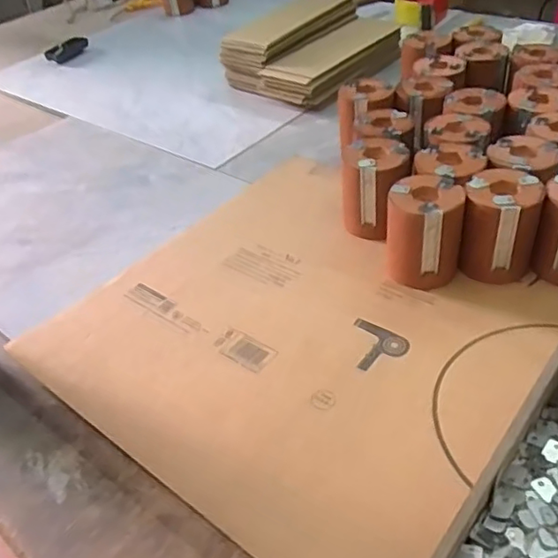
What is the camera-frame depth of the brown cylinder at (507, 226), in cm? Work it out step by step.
Edge pixels: (502, 168), (502, 284)
Real size parallel to the image plane ≈ 12.7 cm
Size in pixels = 284 - 168 = 116 px
Focal length ≈ 590 px
Distance from the camera = focal length * real size / size in pixels = 590 * 12.7 / 116 = 64.6 cm
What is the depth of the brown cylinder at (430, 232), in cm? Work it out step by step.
Edge pixels: (425, 174), (425, 290)
Real size parallel to the image plane ≈ 12.8 cm
Size in pixels = 290 - 174 = 116 px
Distance from the camera = focal length * real size / size in pixels = 590 * 12.8 / 116 = 65.1 cm
